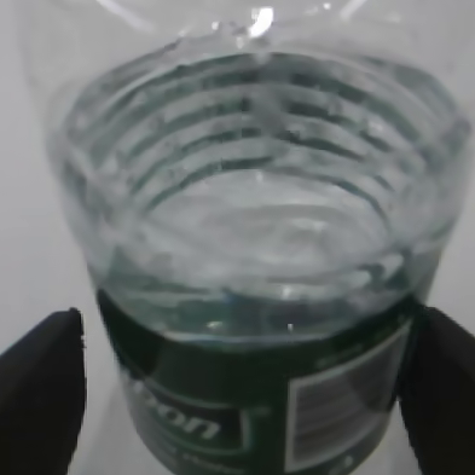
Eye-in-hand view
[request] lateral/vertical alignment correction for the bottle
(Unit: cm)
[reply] 1.2 centimeters right / 0.9 centimeters up.
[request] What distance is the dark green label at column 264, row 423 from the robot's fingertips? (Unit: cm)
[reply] 3.4 centimeters.
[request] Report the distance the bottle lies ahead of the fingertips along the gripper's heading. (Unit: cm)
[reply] 14.2 centimeters.
